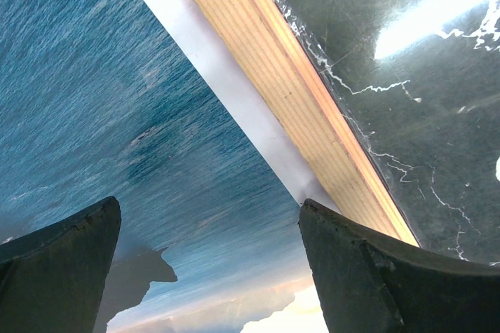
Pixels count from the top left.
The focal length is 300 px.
What direction, left or right, puts the gripper in line with the brown backing board at column 245, row 17? Return JSON. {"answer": "right"}
Can you tell how far the brown backing board at column 245, row 17 is from the camera, in inches? Round it. Return JSON. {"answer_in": 4}
